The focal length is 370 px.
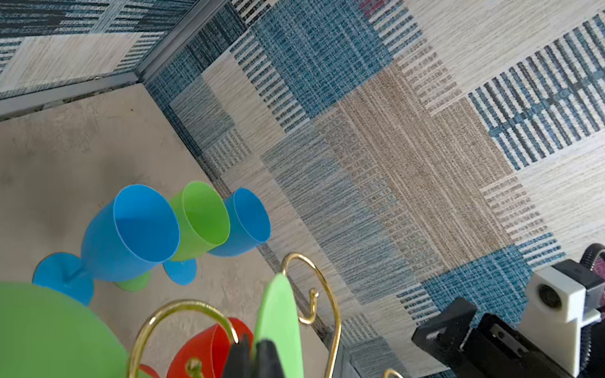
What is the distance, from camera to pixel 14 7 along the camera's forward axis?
0.354 m

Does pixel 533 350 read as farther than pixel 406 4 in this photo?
No

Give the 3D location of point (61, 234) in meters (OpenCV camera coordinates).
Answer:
(-0.318, 0.056, 0.453)

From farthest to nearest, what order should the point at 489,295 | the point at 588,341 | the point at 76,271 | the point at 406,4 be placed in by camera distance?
1. the point at 489,295
2. the point at 406,4
3. the point at 76,271
4. the point at 588,341

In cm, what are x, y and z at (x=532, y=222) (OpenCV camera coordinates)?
(41.7, 5.3, 75.1)

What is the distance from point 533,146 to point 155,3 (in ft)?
2.278

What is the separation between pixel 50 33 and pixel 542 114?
77.9 cm

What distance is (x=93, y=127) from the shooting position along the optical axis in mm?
571

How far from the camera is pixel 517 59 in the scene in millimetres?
647

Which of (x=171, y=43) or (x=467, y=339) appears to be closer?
(x=467, y=339)

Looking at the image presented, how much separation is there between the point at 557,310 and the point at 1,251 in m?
0.551

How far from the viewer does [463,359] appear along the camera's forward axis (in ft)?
1.369

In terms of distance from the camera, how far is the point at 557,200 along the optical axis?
72.5 cm

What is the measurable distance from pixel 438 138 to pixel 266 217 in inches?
14.32

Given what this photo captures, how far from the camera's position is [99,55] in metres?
0.586

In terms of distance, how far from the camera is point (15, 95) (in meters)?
0.498

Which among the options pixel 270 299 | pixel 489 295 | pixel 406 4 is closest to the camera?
pixel 270 299

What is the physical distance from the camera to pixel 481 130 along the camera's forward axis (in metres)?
0.703

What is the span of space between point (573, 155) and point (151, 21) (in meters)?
0.771

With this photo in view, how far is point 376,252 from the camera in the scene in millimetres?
845

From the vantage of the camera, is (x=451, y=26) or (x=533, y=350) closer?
(x=533, y=350)

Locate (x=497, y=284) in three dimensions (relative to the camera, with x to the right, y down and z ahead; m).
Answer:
(0.380, 0.171, 0.813)

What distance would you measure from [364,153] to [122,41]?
503 mm
